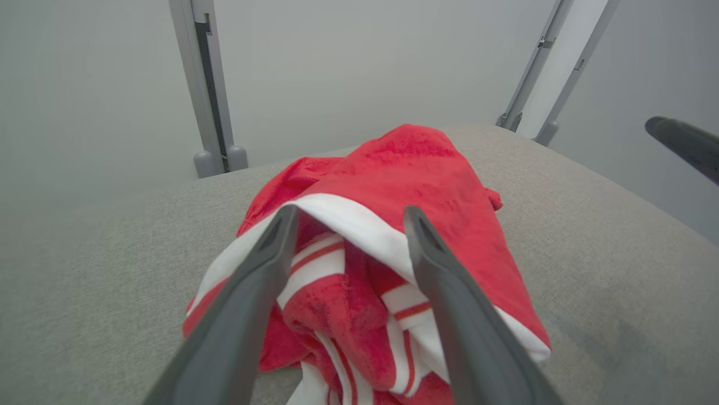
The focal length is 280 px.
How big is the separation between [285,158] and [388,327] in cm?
64.0

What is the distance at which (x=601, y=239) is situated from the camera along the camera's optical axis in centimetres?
33.5

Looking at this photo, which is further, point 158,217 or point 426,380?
point 158,217

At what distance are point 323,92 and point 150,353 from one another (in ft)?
1.955

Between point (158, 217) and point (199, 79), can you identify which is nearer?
point (158, 217)

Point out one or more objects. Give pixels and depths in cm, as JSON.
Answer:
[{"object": "garment", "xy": [428, 180], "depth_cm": 16.8}, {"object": "white-striped hem", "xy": [343, 224], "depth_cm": 11.1}]

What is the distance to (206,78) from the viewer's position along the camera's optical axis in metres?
0.531

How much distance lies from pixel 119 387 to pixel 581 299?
37.4cm

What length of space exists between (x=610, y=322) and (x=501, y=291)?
0.655 feet

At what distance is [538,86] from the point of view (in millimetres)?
1039

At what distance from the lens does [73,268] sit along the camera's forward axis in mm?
223

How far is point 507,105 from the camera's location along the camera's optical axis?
106.6cm

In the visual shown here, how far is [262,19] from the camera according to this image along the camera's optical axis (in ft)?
1.656

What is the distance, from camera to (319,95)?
65.6cm

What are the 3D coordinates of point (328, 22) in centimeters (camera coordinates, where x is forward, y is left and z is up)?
(56.5, 5.8, 36.0)

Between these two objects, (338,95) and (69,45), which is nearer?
(69,45)

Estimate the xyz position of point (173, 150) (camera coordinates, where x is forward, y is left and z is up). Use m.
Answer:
(0.565, 0.380, 0.095)

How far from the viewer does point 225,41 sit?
19.64 inches
